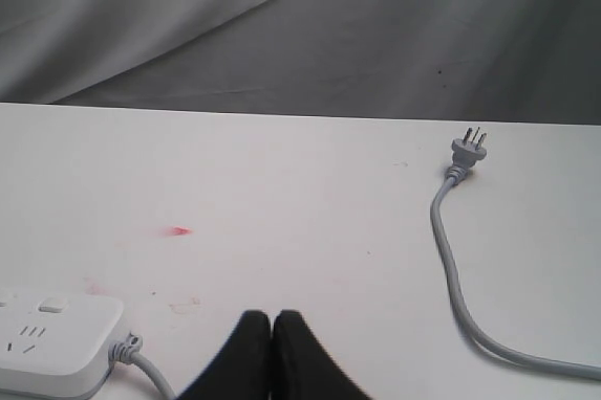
How far is the power strip @ [21, 340] from where the fingertips are?
a: 26cm b: 51cm
Answer: a
